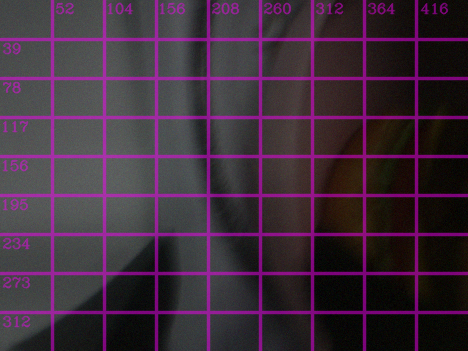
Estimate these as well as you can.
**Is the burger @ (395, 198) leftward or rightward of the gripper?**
Right.

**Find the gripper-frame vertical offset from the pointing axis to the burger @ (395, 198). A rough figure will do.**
Up: 7 mm.

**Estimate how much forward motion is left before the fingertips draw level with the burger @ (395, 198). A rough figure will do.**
44 mm.

